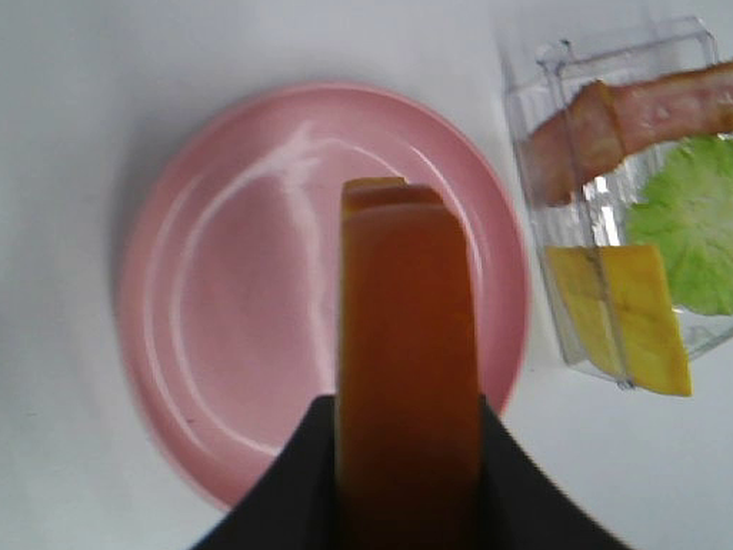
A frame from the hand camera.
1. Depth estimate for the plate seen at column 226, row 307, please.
32.5 cm
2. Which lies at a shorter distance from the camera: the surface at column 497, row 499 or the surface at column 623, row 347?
The surface at column 497, row 499
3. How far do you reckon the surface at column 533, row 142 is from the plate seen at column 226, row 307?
20.4 cm
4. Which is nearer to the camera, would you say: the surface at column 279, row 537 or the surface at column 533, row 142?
The surface at column 279, row 537
